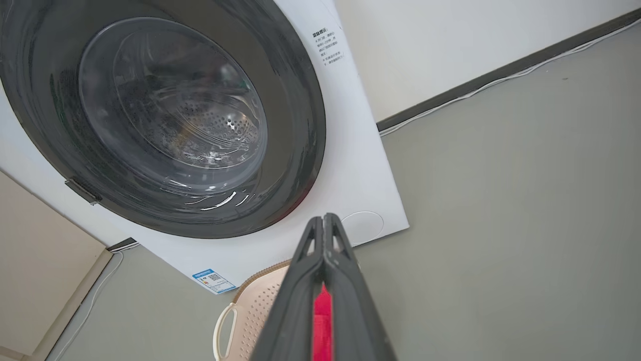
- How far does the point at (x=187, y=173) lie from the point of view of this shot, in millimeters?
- 501 mm
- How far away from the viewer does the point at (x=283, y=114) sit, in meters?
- 0.393 m
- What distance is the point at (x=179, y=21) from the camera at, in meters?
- 0.315 m
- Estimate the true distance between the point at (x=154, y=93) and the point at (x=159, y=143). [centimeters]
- 9.9 cm
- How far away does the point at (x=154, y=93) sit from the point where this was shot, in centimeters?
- 41.3 cm
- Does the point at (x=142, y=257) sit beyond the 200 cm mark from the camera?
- no
